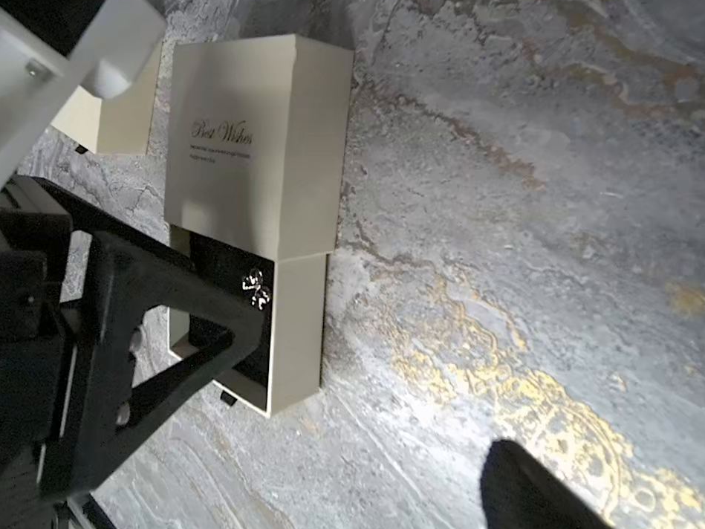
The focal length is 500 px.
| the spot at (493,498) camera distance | 104 mm |
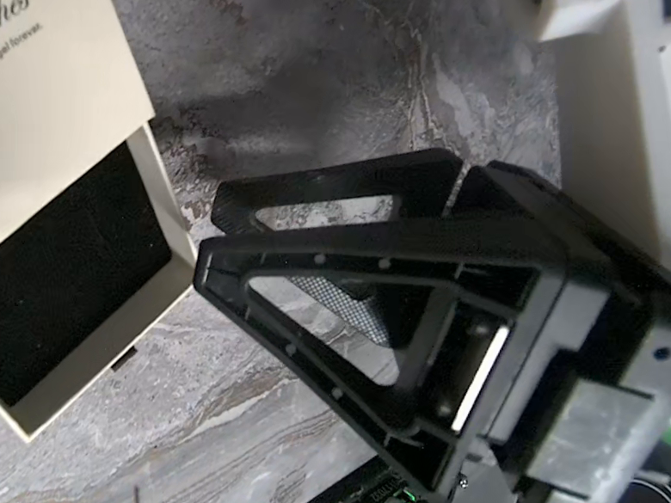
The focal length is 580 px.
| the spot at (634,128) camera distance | 172 mm |
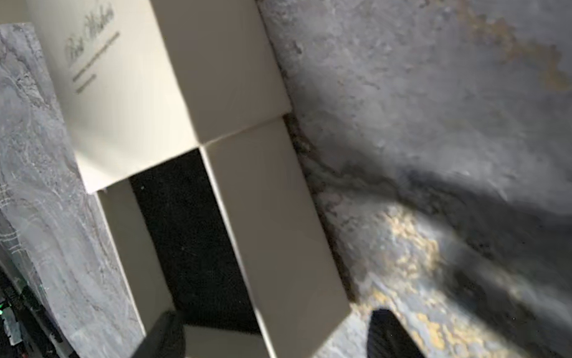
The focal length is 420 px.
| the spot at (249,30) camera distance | 116 mm |
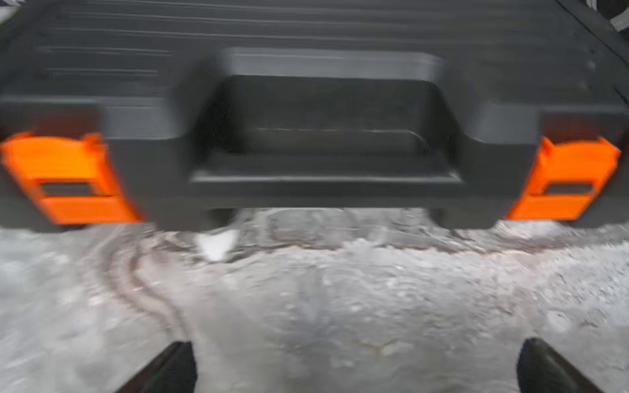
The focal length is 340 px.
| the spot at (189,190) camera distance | 157 mm |
